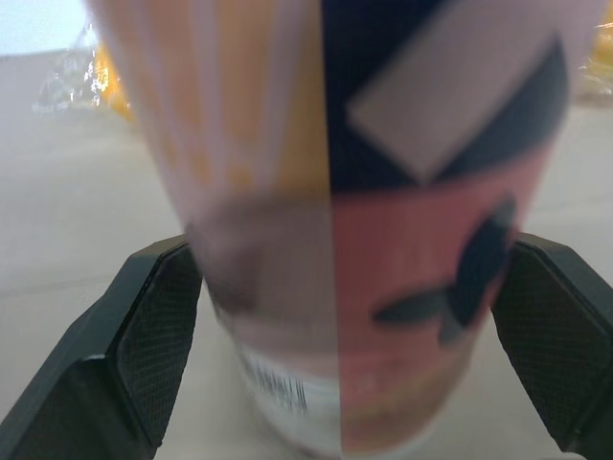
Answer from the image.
depth at the surface at (157, 376) = 7 centimetres.
the surface at (286, 410) range from camera = 7 centimetres.
the surface at (389, 434) z distance from camera = 8 centimetres.
d(the surface at (547, 396), the surface at (159, 434)) = 7 centimetres.
the surface at (286, 410)–the surface at (389, 434) distance = 2 centimetres.
